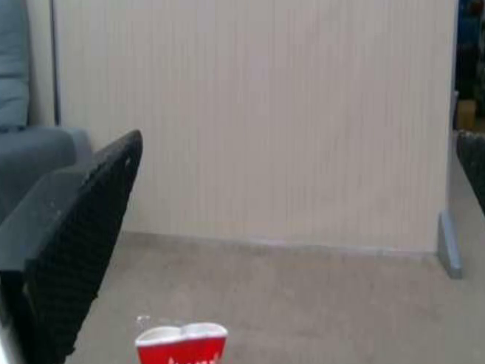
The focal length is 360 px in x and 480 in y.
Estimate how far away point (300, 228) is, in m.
1.233
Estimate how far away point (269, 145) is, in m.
1.204
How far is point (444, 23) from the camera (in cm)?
109.4
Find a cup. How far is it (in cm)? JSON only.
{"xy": [181, 348], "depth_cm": 57.5}
